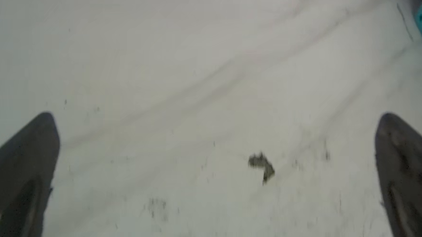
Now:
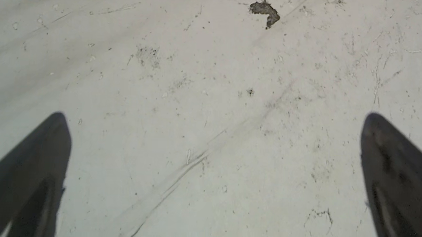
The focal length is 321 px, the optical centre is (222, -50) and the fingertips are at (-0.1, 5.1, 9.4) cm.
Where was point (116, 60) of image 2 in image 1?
[130, 212]
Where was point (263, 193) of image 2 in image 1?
out of view
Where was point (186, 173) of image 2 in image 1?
out of view
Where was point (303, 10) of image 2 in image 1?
[295, 165]
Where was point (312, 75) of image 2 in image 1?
[304, 236]
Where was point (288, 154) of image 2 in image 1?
out of view
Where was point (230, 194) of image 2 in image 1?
out of view
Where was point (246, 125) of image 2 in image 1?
out of view
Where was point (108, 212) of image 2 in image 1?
out of view
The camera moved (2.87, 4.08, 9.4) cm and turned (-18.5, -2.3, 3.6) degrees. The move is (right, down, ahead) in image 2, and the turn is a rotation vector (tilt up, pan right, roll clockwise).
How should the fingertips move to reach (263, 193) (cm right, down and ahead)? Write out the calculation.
Same point in image 1: out of view, so can't triangulate
Estimated depth ≈ 26.5 cm
Right of the camera ≈ 3.4 cm
Down from the camera ≈ 18.8 cm
From the fingertips = (right, down, depth) - fingertips = (3.4, 18.8, 26.5) - (-0.1, 5.1, 9.4) = (3.5, 13.7, 17.1) cm
Between the fingers? no
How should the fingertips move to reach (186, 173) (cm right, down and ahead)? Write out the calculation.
Same point in image 1: out of view, so can't triangulate
Estimated depth ≈ 25.9 cm
Right of the camera ≈ -2.8 cm
Down from the camera ≈ 16.9 cm
From the fingertips = (right, down, depth) - fingertips = (-2.8, 16.9, 25.9) - (-0.1, 5.1, 9.4) = (-2.7, 11.8, 16.5) cm
Between the fingers? no
